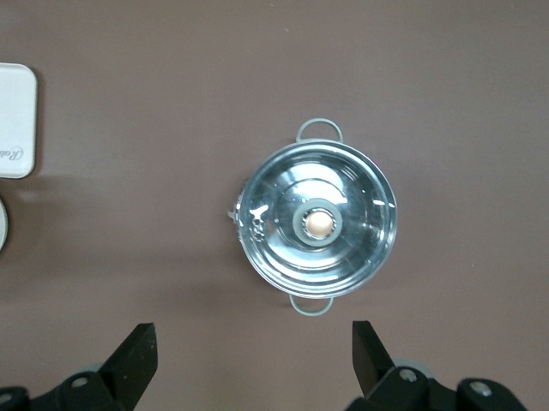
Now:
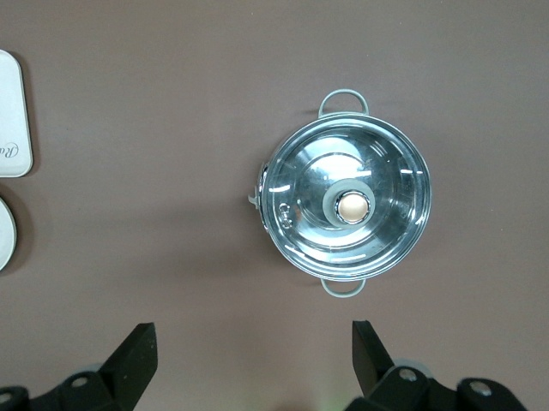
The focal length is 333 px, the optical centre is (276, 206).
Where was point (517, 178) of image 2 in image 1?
[487, 216]
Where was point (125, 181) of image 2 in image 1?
[117, 190]
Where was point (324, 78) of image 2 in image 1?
[309, 111]
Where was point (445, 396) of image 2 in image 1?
on the gripper
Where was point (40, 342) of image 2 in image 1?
[12, 344]
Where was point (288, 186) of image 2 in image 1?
[267, 205]
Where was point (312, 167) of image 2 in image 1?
[290, 189]
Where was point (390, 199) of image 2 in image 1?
[361, 224]
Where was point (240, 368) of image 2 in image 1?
[208, 387]
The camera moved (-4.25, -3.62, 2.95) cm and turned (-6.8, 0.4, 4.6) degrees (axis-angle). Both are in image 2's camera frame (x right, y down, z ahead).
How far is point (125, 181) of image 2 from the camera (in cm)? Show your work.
In image 1: (117, 190)
Lens distortion: small
Without the rotation = (117, 190) rotated by (6.8, -0.4, -4.6) degrees = (110, 163)
Shift in y = 163 - 181 = -18 px
Pixels from centre = 163 - 206 = -43 px
Depth = (focal length · move down - pixels from centre · move ahead) / shift = (333 · (-3.62) - (-43) · 2.95) / (-18) = (-1205.46 - (-126.85)) / (-18) = -1078.61 / (-18) = 59.9 cm
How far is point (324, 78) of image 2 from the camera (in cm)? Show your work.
In image 1: (309, 111)
Lens distortion: small
Without the rotation = (309, 111) rotated by (6.8, -0.4, -4.6) degrees = (298, 64)
Shift in x = 298 - 324 = -26 px
Pixels from centre = 298 - 276 = 22 px
Depth = (focal length · move right - pixels from centre · move ahead) / shift = (333 · (-4.25) - 22 · 2.95) / (-26) = (-1415.25 - 64.9) / (-26) = -1480.15 / (-26) = 56.9 cm
